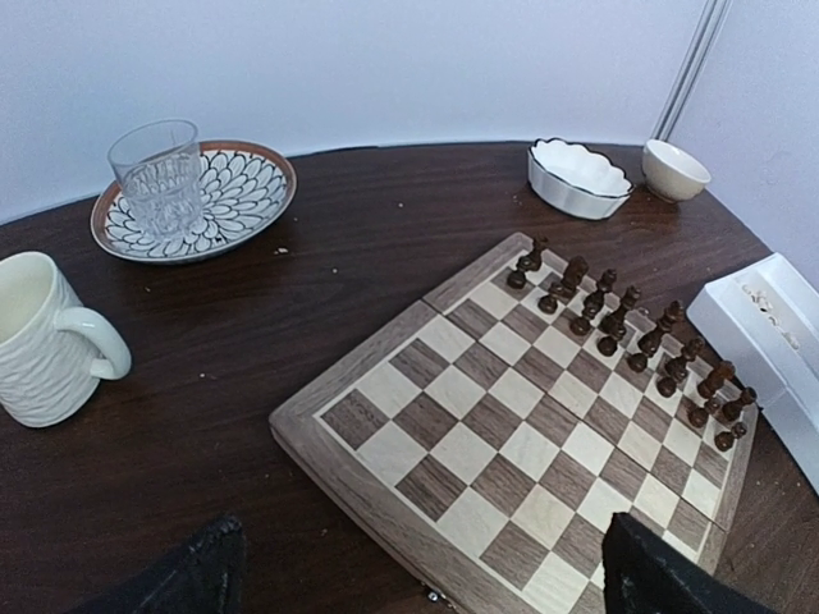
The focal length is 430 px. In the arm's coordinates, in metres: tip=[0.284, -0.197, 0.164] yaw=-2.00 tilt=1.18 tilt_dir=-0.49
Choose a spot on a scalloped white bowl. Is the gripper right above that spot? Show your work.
Scalloped white bowl: at (595, 197)
Going straight down, the gripper lands at: (384, 601)
Error right in the picture ≈ 0.209 m
Error up in the picture ≈ 0.385 m
Picture right, in the arm's axes = (cos(yaw), sin(yaw)) = (cos(-2.00), sin(-2.00)) = (-0.416, -0.909)
Picture up, in the arm's axes = (-sin(yaw), cos(yaw)) = (0.909, -0.416)
Move = error right * picture right + error up * picture up = 0.209 * (-0.416, -0.909) + 0.385 * (0.909, -0.416) = (0.263, -0.350) m
New position = tip + move = (0.284, -0.197) + (0.263, -0.350) = (0.547, -0.547) m
Length of the move = sqrt(0.263^2 + (-0.350)^2) = 0.438 m
Lined up (within 0.02 m)? 0.438 >= 0.02, so no
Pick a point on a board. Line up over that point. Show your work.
Board: at (476, 434)
Going straight down, the gripper lands at: (384, 601)
Error right in the picture ≈ 0.050 m
Error up in the picture ≈ 0.100 m
Picture right, in the arm's axes = (cos(yaw), sin(yaw)) = (cos(-2.00), sin(-2.00)) = (-0.416, -0.909)
Picture up, in the arm's axes = (-sin(yaw), cos(yaw)) = (0.909, -0.416)
Move = error right * picture right + error up * picture up = 0.050 * (-0.416, -0.909) + 0.100 * (0.909, -0.416) = (0.070, -0.087) m
New position = tip + move = (0.284, -0.197) + (0.070, -0.087) = (0.354, -0.284) m
Length of the move = sqrt(0.070^2 + (-0.087)^2) = 0.112 m
Lined up to begin with (within 0.02 m)? 0.112 >= 0.02, so no
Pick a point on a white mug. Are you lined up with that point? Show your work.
White mug: at (60, 346)
Going straight down, the gripper lands at: (384, 601)
Error right in the picture ≈ -0.222 m
Error up in the picture ≈ 0.103 m
Picture right, in the arm's axes = (cos(yaw), sin(yaw)) = (cos(-2.00), sin(-2.00)) = (-0.416, -0.909)
Picture up, in the arm's axes = (-sin(yaw), cos(yaw)) = (0.909, -0.416)
Move = error right * picture right + error up * picture up = -0.222 * (-0.416, -0.909) + 0.103 * (0.909, -0.416) = (0.186, 0.159) m
New position = tip + move = (0.284, -0.197) + (0.186, 0.159) = (0.470, -0.038) m
Length of the move = sqrt(0.186^2 + 0.159^2) = 0.245 m
Lined up (within 0.02 m)? 0.245 >= 0.02, so no
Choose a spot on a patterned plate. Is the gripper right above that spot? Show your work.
Patterned plate: at (248, 182)
Going straight down, the gripper lands at: (384, 601)
Error right in the picture ≈ -0.172 m
Error up in the picture ≈ 0.366 m
Picture right, in the arm's axes = (cos(yaw), sin(yaw)) = (cos(-2.00), sin(-2.00)) = (-0.416, -0.909)
Picture up, in the arm's axes = (-sin(yaw), cos(yaw)) = (0.909, -0.416)
Move = error right * picture right + error up * picture up = -0.172 * (-0.416, -0.909) + 0.366 * (0.909, -0.416) = (0.404, 0.004) m
New position = tip + move = (0.284, -0.197) + (0.404, 0.004) = (0.688, -0.193) m
Length of the move = sqrt(0.404^2 + 0.004^2) = 0.404 m
Lined up (within 0.02 m)? 0.404 >= 0.02, so no
